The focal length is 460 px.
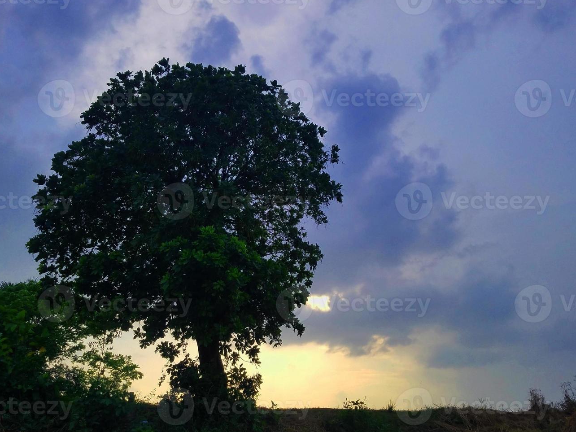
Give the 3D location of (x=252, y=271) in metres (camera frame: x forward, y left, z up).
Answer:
(17.26, 1.34, -2.09)

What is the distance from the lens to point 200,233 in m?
17.4

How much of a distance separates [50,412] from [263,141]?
1314 centimetres

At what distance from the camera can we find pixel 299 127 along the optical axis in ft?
74.4

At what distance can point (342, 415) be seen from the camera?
19570 mm

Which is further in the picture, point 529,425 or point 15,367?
point 529,425

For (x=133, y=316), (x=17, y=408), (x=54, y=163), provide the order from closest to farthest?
(x=17, y=408), (x=133, y=316), (x=54, y=163)

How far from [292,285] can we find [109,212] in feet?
28.2

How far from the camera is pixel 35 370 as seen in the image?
1350 centimetres

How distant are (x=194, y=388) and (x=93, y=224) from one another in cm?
860

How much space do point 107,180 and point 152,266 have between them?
437 centimetres

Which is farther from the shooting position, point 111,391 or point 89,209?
point 89,209

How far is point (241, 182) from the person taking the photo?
2144cm

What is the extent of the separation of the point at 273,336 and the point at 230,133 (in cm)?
922

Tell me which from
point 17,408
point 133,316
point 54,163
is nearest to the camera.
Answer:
point 17,408

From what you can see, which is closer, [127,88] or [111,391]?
[111,391]

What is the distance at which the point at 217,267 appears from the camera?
1598cm

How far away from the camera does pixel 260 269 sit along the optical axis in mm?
17428

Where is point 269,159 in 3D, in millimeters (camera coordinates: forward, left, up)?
(20967, 854, 2587)

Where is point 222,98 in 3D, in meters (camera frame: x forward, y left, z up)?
(20.25, 2.91, 5.17)

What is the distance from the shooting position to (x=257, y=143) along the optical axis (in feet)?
68.1

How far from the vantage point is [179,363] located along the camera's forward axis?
18.6 meters

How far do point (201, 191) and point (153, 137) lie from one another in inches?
133
